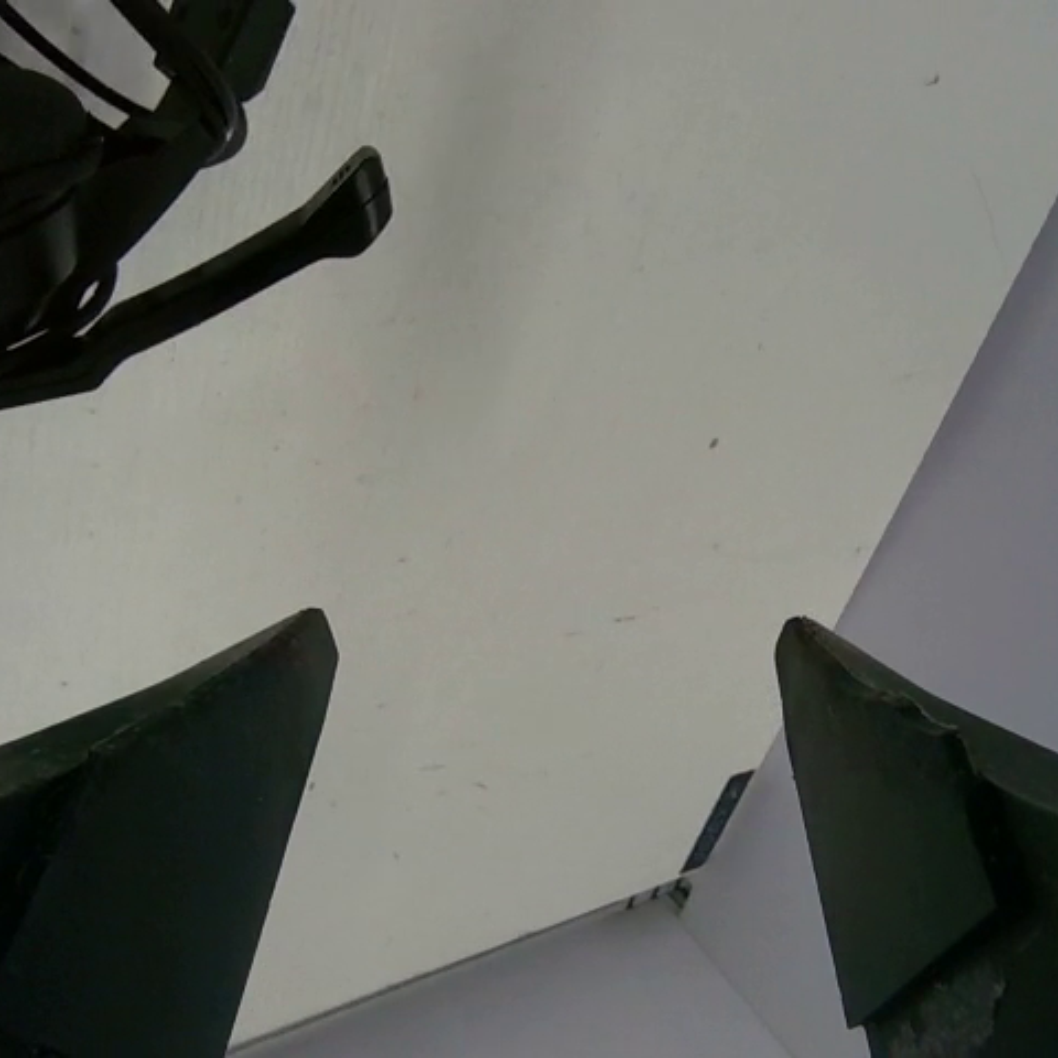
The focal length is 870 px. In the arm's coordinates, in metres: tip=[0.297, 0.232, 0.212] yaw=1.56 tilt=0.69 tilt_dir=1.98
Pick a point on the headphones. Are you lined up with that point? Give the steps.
Headphones: at (18, 157)
Where the gripper would land, going straight down: (203, 307)
Error right in the image ≈ -0.047 m
Error up in the image ≈ 0.069 m
Image right, in the arm's axes = (cos(yaw), sin(yaw)) = (cos(1.56), sin(1.56)) = (0.011, 1.000)
Image up, in the arm's axes = (-sin(yaw), cos(yaw)) = (-1.000, 0.011)
Move = error right × image right + error up × image up = -0.047 × (0.011, 1.000) + 0.069 × (-1.000, 0.011) = (-0.070, -0.046) m
Goal = tip + move = (0.297, 0.232) + (-0.070, -0.046) = (0.227, 0.186) m
Length of the move = √((-0.070)² + (-0.046)²) = 0.084 m
Lined up (within 0.02 m)? 0.084 ≥ 0.02, so no
